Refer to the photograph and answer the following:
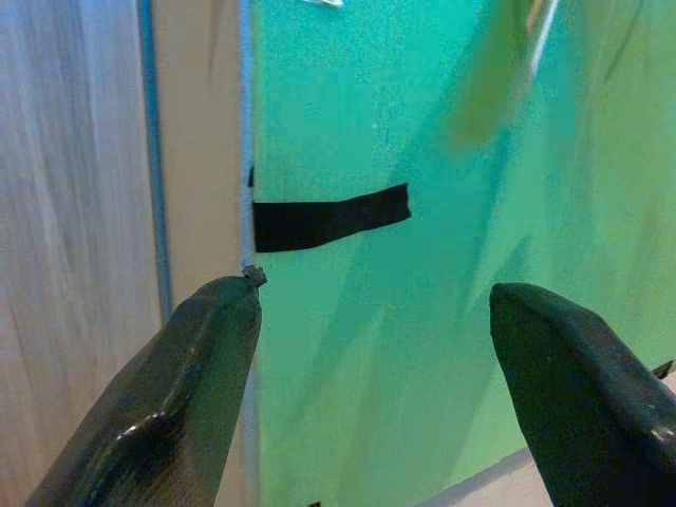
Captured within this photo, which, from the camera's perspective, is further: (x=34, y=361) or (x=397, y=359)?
(x=34, y=361)

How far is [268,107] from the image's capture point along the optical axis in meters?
0.12

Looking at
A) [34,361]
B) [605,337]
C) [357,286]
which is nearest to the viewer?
[605,337]

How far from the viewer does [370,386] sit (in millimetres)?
196

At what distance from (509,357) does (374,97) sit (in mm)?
97

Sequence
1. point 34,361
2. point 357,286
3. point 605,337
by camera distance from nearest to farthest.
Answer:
1. point 605,337
2. point 357,286
3. point 34,361

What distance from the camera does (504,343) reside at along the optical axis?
9.4 cm

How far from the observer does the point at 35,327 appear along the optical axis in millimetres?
294

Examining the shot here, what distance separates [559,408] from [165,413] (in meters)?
0.06

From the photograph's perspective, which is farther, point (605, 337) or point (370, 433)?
point (370, 433)

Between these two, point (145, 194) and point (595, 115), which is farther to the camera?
point (145, 194)

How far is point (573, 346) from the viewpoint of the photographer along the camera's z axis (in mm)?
69

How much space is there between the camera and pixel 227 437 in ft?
0.26

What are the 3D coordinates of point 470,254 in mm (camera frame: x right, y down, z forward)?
(60, -1, 196)

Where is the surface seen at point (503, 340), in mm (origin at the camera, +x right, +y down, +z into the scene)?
(36, 19, 94)

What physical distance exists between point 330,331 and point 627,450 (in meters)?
0.12

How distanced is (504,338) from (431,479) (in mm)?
199

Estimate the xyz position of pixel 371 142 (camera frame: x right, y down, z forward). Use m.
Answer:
(0.011, -0.040, 0.151)

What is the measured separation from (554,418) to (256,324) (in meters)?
0.06

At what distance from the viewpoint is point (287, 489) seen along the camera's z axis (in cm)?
19.4

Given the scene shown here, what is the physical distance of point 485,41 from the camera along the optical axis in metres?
0.16

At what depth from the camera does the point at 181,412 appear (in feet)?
0.19

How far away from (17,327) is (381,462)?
10.03 inches
